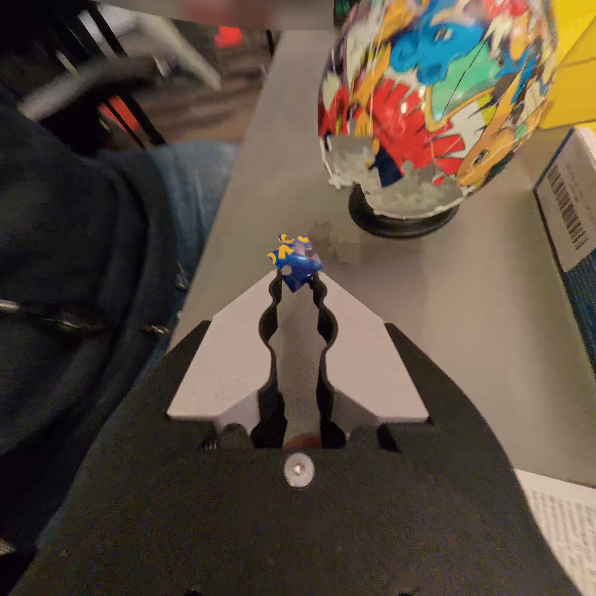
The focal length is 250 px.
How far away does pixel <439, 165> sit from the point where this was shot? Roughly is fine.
0.13 m
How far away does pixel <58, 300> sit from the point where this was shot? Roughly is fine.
0.17 m
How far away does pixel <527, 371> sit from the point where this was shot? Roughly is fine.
0.14 m
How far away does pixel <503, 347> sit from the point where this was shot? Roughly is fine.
0.15 m
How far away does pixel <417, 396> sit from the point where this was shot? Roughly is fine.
0.07 m
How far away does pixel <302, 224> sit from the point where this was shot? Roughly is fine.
0.24 m
